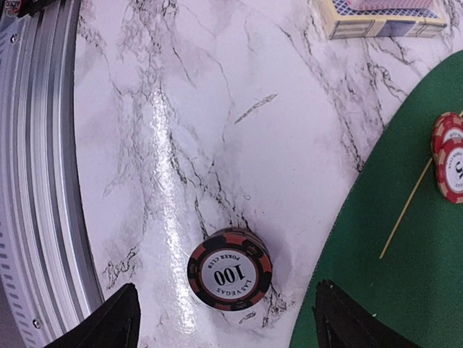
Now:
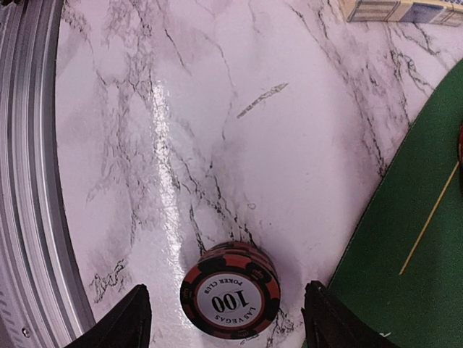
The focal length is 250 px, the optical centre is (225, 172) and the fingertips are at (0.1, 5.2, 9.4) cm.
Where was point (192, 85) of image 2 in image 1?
[197, 96]
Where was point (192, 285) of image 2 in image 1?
[197, 261]
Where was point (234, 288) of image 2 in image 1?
[232, 263]
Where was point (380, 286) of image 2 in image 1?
[363, 268]
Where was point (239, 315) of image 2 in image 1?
[237, 287]
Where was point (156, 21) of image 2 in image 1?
[165, 40]
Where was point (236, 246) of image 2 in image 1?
[234, 230]
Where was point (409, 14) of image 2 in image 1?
[385, 30]
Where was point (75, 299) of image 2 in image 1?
[88, 289]
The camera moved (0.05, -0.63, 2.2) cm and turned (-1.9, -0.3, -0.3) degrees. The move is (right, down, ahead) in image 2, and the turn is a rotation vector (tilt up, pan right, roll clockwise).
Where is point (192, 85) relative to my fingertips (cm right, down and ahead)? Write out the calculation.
Match in image 1: (197, 96)
Lens distortion: small
Corrected for the turn = (197, 96) rotated by (1.9, 0.3, 0.3) degrees = (198, 87)
Disparity in x = 198 - 192 = 6 px, too small to triangulate
Estimated depth ≈ 11.5 cm
Right of the camera ≈ -1.6 cm
Down from the camera ≈ -4.2 cm
From the fingertips = (right, down, depth) - fingertips = (-1.6, -4.2, 11.5) - (0.1, 5.2, 9.4) = (-1.7, -9.4, 2.1) cm
Between the fingers? no
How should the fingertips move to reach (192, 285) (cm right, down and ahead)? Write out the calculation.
Match in image 1: (197, 261)
Lens distortion: too large to triangulate
Estimated depth ≈ 8.9 cm
Right of the camera ≈ -1.3 cm
Down from the camera ≈ 4.4 cm
From the fingertips = (right, down, depth) - fingertips = (-1.3, 4.4, 8.9) - (0.1, 5.2, 9.4) = (-1.4, -0.8, -0.5) cm
Between the fingers? yes
